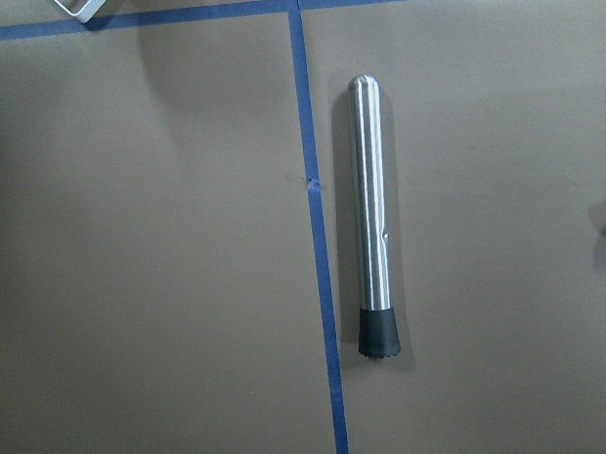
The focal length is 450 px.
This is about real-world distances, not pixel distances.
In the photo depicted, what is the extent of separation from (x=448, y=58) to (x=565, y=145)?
0.382 feet

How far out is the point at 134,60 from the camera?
1.099ft

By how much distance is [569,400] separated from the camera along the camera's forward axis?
0.374 metres

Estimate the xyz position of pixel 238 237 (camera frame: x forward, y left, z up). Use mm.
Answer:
(349, 50, -8)

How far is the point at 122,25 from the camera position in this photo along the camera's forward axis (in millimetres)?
333

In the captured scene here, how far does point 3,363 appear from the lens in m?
0.344

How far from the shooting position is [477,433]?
371 mm

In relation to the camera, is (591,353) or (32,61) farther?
(591,353)

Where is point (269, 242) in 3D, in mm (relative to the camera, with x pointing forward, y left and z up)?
(350, 26, -12)

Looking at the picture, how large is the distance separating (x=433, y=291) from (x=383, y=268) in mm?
53

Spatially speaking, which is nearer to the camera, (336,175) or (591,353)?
(336,175)

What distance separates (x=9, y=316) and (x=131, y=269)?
0.099 meters

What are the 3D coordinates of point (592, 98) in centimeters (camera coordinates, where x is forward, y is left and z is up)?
(35.7, -22.8, 10.1)

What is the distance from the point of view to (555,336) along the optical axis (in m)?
0.370

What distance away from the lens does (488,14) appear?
348 mm

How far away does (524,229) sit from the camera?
1.187 ft

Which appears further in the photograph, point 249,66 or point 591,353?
point 591,353

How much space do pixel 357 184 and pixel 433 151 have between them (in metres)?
0.066

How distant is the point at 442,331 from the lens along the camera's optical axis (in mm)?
363

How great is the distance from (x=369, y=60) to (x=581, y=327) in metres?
0.274

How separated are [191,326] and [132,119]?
0.534ft
